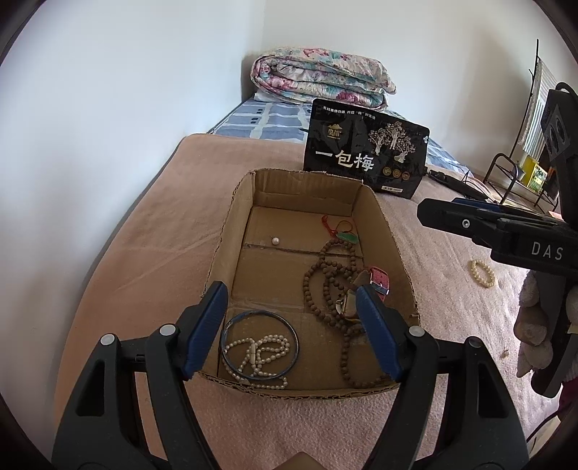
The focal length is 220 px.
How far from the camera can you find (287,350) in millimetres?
179

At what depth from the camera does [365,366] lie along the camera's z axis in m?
0.17

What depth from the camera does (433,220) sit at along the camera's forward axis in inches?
4.78

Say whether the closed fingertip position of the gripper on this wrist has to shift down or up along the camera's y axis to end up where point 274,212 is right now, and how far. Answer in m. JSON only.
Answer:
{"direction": "up", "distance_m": 0.057}

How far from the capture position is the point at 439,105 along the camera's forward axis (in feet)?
4.25

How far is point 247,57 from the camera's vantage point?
0.89 metres

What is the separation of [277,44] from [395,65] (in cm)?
84.1

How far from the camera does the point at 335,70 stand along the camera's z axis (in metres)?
0.86

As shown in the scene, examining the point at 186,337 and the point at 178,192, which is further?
the point at 178,192

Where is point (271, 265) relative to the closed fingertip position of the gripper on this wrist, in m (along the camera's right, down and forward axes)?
(-0.021, 0.008, 0.123)

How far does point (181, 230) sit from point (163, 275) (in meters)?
0.08

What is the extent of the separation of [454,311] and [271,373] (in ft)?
0.80

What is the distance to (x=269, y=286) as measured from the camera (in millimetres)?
233

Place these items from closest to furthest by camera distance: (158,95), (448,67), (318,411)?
(318,411), (158,95), (448,67)

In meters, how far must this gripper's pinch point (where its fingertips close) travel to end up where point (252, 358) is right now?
0.09

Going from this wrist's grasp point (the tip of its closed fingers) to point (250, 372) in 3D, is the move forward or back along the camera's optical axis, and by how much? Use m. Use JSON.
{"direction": "forward", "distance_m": 0.030}

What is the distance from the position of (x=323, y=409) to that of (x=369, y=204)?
0.817 feet

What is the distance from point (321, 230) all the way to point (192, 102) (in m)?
0.48

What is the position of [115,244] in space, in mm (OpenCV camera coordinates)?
(-245, 24, 243)

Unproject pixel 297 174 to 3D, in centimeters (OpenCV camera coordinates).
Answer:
(1.0, -7.4, 30.1)

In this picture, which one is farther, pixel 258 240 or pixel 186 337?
pixel 258 240

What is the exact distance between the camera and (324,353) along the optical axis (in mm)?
182

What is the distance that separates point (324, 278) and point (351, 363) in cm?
10.2

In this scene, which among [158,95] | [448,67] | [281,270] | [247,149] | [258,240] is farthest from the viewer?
[448,67]

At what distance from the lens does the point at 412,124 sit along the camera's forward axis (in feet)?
1.11

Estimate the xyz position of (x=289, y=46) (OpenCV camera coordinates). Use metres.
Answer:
(-0.002, -1.208, 1.117)

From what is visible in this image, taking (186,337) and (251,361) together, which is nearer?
(186,337)
